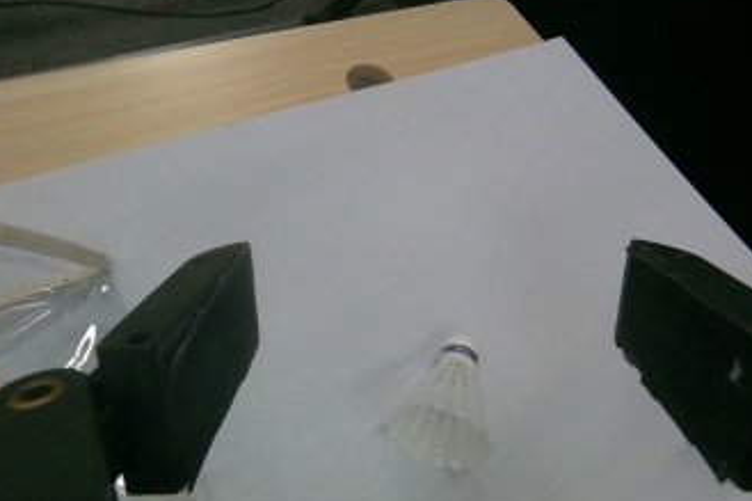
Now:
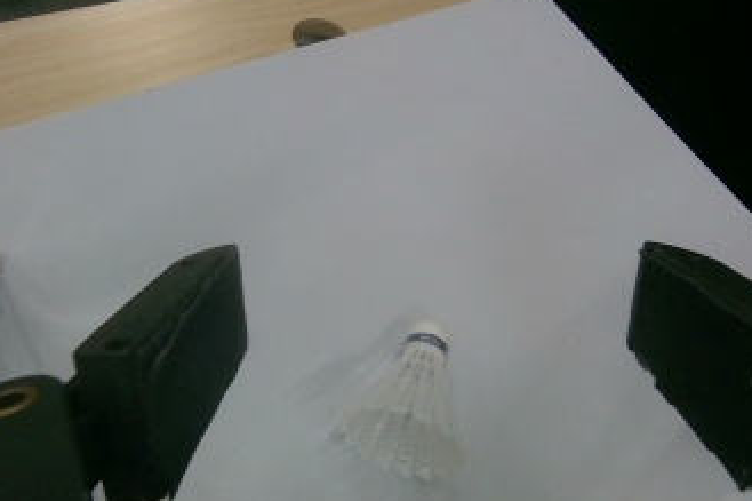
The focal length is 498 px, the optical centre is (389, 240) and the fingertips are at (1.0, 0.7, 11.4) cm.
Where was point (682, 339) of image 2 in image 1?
[665, 332]
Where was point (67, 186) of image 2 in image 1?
[163, 204]
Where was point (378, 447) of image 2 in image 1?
[415, 440]
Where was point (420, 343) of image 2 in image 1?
[454, 353]
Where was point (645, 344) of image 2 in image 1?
[632, 340]
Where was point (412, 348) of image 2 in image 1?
[448, 357]
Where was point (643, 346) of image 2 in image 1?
[630, 342]
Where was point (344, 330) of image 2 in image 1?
[388, 339]
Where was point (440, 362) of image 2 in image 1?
[471, 369]
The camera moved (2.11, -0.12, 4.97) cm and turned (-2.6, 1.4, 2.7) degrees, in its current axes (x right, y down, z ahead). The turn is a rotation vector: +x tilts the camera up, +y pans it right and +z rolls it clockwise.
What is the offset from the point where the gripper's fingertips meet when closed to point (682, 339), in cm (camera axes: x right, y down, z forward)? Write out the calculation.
Match in image 1: (665, 332)
Lens distortion: small
Corrected for the turn = (665, 332) rotated by (2.6, -1.4, -2.7) degrees = (651, 295)
Shift in y = 295 - 339 = -44 px
Pixels from centre = 295 - 240 = 55 px
Depth = (focal length * move down - pixels from centre * move ahead) / shift = (498 * (-0.12) - 55 * 4.97) / (-44) = (-59.76 - 273.35) / (-44) = -333.11 / (-44) = 7.6 cm
Right of the camera = (x - centre x) * depth / focal length = (682 - 389) * 7.6 / 498 = 4.5 cm
Down from the camera = (y - centre y) * depth / focal length = (339 - 240) * 7.6 / 498 = 1.5 cm
From the fingertips = (right, down, depth) - fingertips = (4.5, 1.5, 7.6) - (1.0, 0.7, 11.4) = (3.5, 0.8, -3.8) cm
Between the fingers? maybe
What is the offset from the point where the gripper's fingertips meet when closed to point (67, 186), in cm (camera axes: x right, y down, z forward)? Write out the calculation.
Match in image 1: (163, 204)
Lens distortion: small
Corrected for the turn = (163, 204) rotated by (2.6, -1.4, -2.7) degrees = (145, 192)
Shift in x = 145 - 67 = 78 px
Pixels from centre = 145 - 389 = -244 px
Depth = (focal length * move right - pixels from centre * move ahead) / shift = (498 * 2.11 - (-244) * 4.97) / 78 = (1050.78 - (-1212.68)) / 78 = 2263.46 / 78 = 29.0 cm
Right of the camera ~ -19.0 cm
Down from the camera ~ -3.2 cm
From the fingertips = (right, down, depth) - fingertips = (-19.0, -3.2, 29.0) - (1.0, 0.7, 11.4) = (-20.0, -3.9, 17.6) cm
Between the fingers? no
